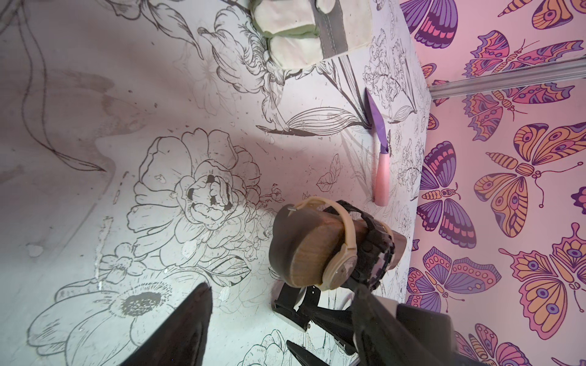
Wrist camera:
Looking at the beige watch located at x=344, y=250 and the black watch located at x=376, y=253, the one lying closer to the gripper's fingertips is the beige watch.
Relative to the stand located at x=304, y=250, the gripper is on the left.
